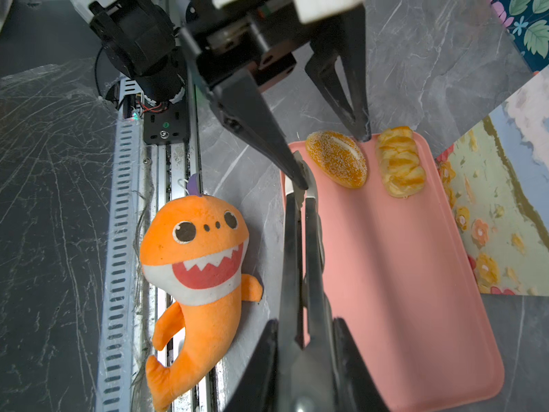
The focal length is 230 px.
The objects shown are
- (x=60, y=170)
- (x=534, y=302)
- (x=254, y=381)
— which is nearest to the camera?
(x=254, y=381)

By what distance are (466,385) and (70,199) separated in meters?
0.622

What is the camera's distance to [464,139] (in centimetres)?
30.6

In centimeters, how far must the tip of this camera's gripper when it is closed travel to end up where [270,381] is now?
3.2

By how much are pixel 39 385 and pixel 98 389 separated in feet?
0.226

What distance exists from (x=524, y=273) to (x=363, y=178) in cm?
21.8

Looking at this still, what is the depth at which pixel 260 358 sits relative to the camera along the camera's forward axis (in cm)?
7.2

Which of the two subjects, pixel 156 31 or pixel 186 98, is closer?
pixel 156 31

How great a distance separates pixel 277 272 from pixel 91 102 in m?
0.433

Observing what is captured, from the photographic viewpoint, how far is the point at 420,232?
1.130 feet

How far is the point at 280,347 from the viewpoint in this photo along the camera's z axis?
0.258 feet

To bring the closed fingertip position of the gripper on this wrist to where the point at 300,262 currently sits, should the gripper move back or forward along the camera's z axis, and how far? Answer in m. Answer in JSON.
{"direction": "forward", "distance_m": 0.021}

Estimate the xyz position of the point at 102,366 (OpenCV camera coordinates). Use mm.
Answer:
(-213, 189, 329)

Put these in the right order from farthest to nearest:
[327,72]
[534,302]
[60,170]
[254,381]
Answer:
[60,170] → [534,302] → [327,72] → [254,381]

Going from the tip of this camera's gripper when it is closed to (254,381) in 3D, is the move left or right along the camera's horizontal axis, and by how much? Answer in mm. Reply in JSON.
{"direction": "left", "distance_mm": 17}

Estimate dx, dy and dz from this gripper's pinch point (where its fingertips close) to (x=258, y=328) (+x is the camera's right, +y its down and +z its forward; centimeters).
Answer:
(-3.0, 11.1, 23.6)

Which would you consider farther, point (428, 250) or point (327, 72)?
point (428, 250)

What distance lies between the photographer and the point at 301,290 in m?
0.102

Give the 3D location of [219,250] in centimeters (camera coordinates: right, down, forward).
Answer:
(-6.0, 4.7, 27.8)

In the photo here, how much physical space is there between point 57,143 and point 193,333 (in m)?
0.380

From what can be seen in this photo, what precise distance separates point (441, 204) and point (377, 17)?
42.7 cm

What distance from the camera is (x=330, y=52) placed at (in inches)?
6.00

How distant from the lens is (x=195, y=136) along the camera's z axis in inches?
16.74

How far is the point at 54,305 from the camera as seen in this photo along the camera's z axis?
35.5cm

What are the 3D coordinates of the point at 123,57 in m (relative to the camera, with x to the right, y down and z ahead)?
(-0.190, -0.178, 0.319)

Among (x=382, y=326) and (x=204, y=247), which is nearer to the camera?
(x=204, y=247)

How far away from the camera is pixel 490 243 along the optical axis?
0.907 ft
